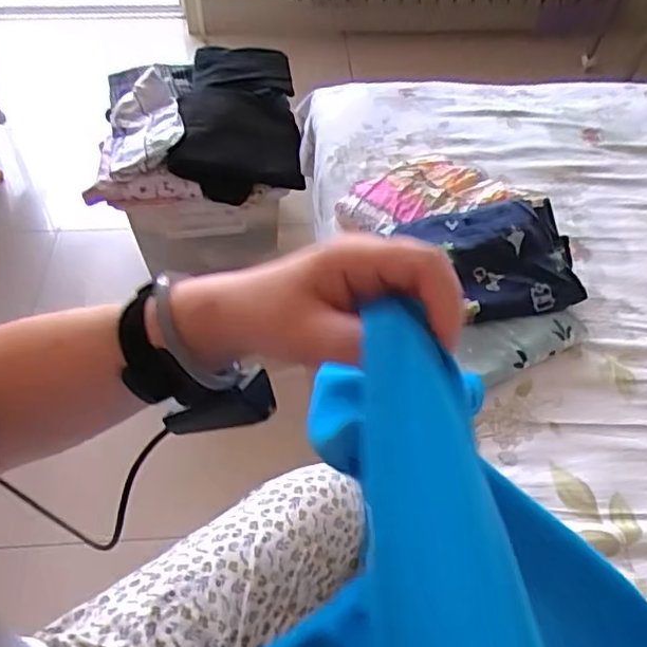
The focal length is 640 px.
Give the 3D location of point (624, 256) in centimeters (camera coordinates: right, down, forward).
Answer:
(40.7, -9.1, 86.5)

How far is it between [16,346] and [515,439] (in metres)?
0.483

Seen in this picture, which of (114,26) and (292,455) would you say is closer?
(292,455)

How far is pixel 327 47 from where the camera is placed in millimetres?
2245

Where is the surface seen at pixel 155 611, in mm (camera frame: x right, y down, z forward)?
(-137, 236, 533)

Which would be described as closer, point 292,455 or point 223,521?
point 223,521

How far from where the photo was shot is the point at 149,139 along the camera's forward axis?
118.8cm

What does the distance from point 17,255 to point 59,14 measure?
87.7 cm

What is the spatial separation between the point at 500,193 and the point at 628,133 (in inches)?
14.85

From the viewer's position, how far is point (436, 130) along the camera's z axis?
1.009 metres

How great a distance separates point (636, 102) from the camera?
110.4cm

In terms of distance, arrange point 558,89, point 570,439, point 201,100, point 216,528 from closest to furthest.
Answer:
point 216,528, point 570,439, point 558,89, point 201,100

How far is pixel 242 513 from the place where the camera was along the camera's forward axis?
2.012 feet

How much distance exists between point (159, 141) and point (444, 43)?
1318mm

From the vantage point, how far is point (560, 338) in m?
0.727

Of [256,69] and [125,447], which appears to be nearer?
[125,447]

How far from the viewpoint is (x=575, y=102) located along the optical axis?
1.107m

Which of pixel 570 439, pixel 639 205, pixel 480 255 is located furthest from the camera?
pixel 639 205

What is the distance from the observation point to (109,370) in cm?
37.2

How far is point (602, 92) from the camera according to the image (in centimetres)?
115.1

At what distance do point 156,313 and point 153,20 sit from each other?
2.076 m

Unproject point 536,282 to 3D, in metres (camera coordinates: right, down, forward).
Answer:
(0.243, -0.047, 0.732)

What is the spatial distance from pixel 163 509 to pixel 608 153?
0.840m
